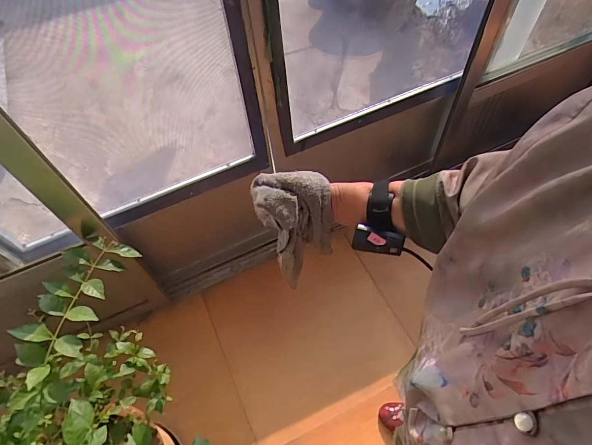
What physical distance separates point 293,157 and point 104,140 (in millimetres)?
1486

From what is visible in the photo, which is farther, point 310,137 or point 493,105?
point 493,105

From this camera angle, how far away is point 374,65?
223.7 cm

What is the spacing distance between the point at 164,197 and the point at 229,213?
0.236 m

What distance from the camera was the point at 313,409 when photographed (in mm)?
1240

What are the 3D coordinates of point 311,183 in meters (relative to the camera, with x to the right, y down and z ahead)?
(0.023, -0.057, 0.563)

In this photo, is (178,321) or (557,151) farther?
(178,321)

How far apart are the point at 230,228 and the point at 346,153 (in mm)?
473

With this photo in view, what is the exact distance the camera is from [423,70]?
7.141 feet

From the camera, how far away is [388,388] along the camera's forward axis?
1169mm

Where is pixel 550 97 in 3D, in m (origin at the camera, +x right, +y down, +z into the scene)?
(0.933, -0.456, 1.402)

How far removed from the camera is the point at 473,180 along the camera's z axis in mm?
466

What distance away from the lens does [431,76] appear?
222.7 cm

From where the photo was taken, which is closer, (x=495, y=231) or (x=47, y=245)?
(x=495, y=231)

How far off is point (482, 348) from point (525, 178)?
13.2 cm

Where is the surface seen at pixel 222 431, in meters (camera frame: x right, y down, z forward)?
(-0.223, 0.631, 1.155)

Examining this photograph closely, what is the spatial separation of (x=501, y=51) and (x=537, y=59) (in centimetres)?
41.8

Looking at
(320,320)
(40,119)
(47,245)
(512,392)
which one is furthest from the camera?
(40,119)

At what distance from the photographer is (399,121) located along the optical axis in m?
1.285

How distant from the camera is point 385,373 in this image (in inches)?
50.03

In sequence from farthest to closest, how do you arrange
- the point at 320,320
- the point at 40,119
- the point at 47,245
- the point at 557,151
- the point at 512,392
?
the point at 40,119
the point at 320,320
the point at 47,245
the point at 557,151
the point at 512,392

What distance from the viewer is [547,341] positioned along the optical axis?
8.90 inches

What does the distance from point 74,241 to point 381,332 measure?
0.978 metres
